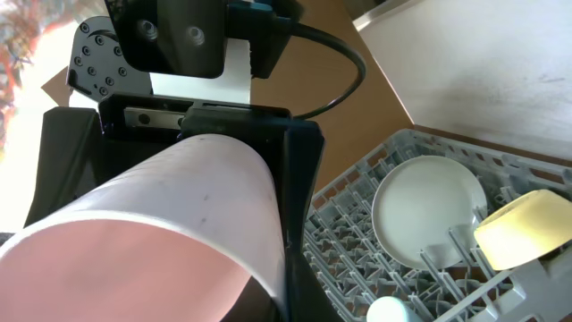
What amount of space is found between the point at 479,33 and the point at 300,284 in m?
0.61

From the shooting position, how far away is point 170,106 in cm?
15.7

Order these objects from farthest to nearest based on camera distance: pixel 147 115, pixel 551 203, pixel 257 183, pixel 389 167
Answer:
pixel 389 167, pixel 551 203, pixel 147 115, pixel 257 183

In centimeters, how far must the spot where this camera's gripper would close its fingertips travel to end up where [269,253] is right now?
1.9

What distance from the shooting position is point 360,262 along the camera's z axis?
0.62 meters

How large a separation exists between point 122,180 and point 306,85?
859 millimetres

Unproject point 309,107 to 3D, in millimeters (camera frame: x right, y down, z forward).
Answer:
(83, -165, 913)

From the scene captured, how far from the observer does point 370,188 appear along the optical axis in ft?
2.59

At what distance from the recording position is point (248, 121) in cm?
14.6

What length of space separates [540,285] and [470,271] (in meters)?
0.12

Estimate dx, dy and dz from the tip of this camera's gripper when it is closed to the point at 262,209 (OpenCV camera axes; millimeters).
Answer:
(-7, -19, 1)

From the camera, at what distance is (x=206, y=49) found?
0.13m

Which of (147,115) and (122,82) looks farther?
(122,82)

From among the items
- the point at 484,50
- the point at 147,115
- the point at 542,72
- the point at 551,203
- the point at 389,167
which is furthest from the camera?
the point at 389,167

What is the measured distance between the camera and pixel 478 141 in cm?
70.5

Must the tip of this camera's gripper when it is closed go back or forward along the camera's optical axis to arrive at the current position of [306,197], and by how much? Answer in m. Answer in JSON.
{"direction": "forward", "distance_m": 0.028}

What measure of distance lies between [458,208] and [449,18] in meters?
0.35

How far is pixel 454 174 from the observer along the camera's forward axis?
0.47m

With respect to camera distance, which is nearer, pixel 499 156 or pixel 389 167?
pixel 499 156

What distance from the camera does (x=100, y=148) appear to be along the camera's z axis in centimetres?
13.6

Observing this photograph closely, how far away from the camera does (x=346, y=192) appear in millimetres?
796

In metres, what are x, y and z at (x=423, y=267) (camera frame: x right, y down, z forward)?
(0.227, 0.175, 0.468)

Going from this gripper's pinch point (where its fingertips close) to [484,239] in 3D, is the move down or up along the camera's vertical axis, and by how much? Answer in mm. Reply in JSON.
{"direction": "down", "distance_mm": 62}

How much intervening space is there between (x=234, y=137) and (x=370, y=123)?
2.853ft

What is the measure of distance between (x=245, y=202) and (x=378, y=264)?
22.27 inches

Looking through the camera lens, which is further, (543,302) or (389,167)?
(389,167)

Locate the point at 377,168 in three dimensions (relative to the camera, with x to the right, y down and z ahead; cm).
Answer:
(25.9, 2.3, 79.6)
